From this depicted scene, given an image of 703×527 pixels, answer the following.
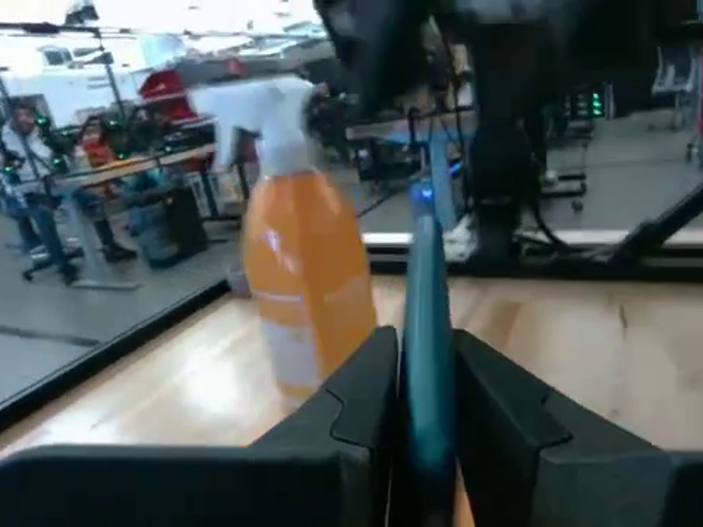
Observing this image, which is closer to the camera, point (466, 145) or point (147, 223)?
point (466, 145)

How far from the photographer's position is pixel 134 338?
587 millimetres

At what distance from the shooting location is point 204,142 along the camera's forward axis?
455.0 cm

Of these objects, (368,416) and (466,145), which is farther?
(466,145)

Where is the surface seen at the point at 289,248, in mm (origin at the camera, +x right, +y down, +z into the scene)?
(-42, -10, 326)

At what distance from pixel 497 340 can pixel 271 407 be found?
22.5 cm

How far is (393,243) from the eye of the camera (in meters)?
0.739

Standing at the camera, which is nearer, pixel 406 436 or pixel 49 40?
pixel 406 436

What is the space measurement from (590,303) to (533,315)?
0.067m

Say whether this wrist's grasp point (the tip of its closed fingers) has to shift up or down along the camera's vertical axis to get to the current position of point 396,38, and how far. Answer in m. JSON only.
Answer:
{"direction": "up", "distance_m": 0.112}

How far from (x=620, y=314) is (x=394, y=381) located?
1.562 ft

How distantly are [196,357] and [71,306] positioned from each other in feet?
11.779

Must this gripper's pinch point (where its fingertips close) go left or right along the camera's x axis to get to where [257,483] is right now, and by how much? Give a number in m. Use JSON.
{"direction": "left", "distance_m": 0.022}

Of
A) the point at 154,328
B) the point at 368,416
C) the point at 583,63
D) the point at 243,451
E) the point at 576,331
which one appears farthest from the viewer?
the point at 154,328

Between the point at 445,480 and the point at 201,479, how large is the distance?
49 mm

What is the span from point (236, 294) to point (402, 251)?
253 mm

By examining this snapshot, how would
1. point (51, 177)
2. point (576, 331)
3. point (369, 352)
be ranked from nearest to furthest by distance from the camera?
point (369, 352)
point (576, 331)
point (51, 177)

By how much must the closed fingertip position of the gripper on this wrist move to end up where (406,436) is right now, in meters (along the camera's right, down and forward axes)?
(-0.006, 0.008, -0.033)

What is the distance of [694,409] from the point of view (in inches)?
12.92

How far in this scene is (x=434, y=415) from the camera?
0.251ft

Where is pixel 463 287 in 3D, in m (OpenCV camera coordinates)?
(0.142, 0.031, 0.595)

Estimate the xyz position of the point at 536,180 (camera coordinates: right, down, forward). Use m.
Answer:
(0.209, -0.093, 0.525)

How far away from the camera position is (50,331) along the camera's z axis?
3.166 meters

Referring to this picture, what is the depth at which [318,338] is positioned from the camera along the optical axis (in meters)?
0.335

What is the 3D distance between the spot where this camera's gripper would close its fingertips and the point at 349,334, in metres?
0.244

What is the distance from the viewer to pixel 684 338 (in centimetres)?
41.2

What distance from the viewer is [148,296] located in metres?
3.498
